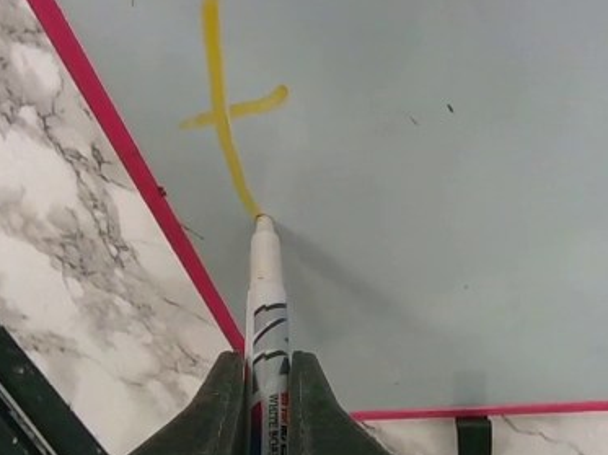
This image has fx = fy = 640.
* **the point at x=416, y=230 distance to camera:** 176 millimeters
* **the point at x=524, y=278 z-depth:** 188 millimeters
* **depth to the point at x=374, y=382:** 238 millimeters
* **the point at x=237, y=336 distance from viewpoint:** 219 millimeters
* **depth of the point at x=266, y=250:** 167 millimeters
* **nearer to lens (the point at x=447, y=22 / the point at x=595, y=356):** The point at x=447, y=22
